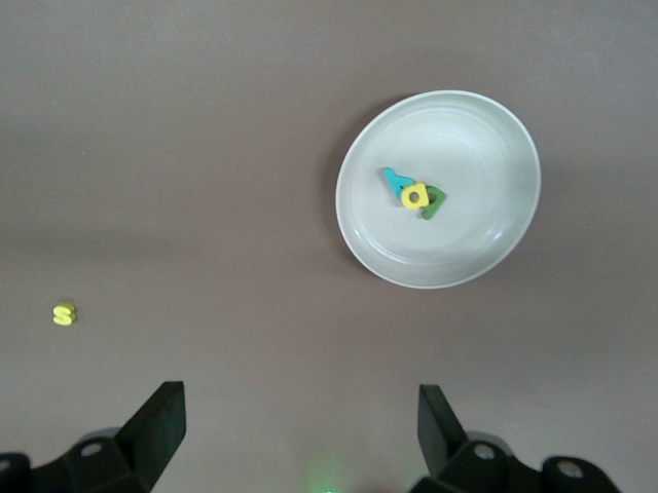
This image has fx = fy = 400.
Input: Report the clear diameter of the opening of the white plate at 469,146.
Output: approx. 18.9 cm
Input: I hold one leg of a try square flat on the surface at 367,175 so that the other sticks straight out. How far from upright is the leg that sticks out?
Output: approx. 10 degrees
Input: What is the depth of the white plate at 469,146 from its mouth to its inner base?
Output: approx. 2.1 cm
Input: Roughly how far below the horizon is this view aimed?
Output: approx. 66 degrees
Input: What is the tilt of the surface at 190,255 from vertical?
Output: approx. 90 degrees
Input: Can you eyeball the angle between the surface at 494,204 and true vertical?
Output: approx. 75 degrees
